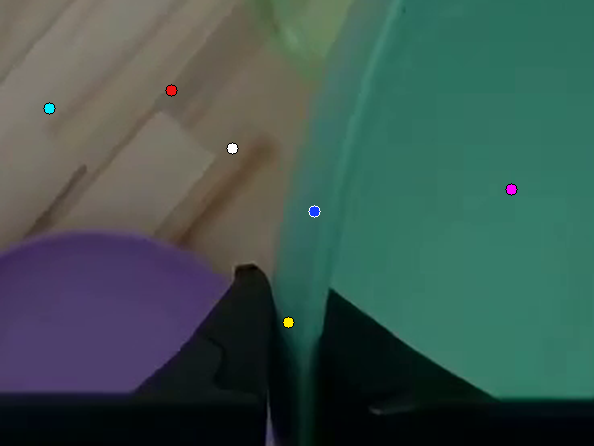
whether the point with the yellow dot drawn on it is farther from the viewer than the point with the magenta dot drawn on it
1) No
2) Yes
1)
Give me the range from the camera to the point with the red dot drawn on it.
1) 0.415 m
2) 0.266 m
2)
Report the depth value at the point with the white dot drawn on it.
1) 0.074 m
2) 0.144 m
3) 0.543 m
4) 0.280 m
4)
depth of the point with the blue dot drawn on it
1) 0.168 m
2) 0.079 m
2)
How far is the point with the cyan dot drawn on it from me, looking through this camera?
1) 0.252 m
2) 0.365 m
1)
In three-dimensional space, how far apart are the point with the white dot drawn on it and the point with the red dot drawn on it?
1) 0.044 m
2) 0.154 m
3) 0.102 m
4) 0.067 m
1)
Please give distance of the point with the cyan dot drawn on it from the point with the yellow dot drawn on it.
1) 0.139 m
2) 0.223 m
2)
